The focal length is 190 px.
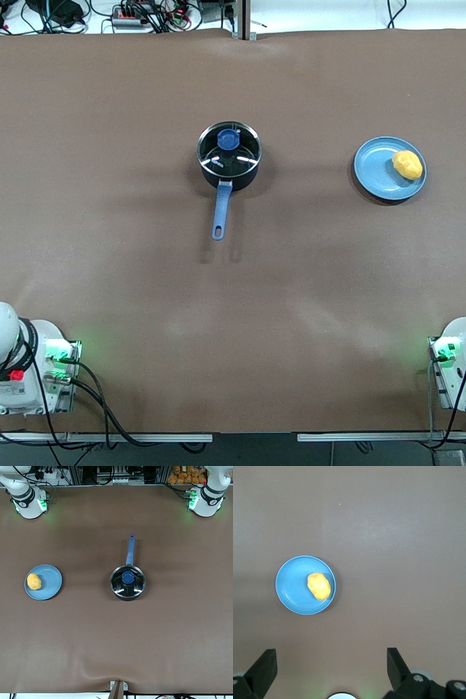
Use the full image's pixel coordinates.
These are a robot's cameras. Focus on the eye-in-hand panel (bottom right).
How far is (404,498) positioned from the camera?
602 mm

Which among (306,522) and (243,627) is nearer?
(306,522)

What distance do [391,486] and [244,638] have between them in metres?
0.728

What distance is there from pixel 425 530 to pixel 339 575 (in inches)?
12.54

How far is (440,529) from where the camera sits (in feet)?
2.035

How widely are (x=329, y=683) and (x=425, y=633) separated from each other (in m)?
0.405

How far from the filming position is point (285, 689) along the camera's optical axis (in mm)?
710

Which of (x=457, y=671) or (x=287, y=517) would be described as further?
(x=457, y=671)

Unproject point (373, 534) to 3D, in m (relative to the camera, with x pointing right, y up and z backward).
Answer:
(0.077, 0.158, -0.618)

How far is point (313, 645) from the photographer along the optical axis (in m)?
0.680

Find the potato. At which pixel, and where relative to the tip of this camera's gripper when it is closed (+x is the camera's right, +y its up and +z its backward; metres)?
[319, 585], offset (-0.080, 0.050, -0.425)

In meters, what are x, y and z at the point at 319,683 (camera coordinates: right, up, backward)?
(-0.114, -0.385, -0.708)

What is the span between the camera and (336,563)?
0.632m

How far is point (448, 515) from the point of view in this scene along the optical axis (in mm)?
614

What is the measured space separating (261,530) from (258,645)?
1.341 ft

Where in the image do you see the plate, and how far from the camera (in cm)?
(292, 595), 63.8 cm

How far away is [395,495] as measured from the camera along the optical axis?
59.9 centimetres

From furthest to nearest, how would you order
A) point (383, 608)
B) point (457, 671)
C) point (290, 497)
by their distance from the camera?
1. point (457, 671)
2. point (383, 608)
3. point (290, 497)

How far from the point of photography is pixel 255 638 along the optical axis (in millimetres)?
670
